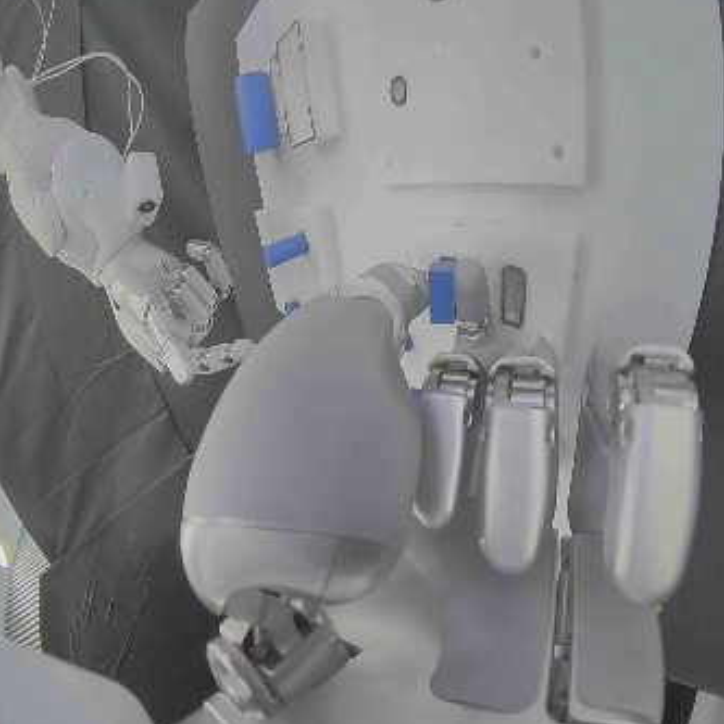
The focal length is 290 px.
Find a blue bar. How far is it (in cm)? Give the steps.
Pixel: (255, 96)
Endpoints: (250, 72), (262, 152)
Size in the image = √((262 - 250)² + (152 - 72)²) = 81 px
Physical size ≈ 6.2 cm
Depth = focal length × physical size / size in the image = 290 × 6.2 / 81 = 22.2 cm
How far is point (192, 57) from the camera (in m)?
0.412
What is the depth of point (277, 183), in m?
0.273
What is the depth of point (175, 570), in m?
0.570
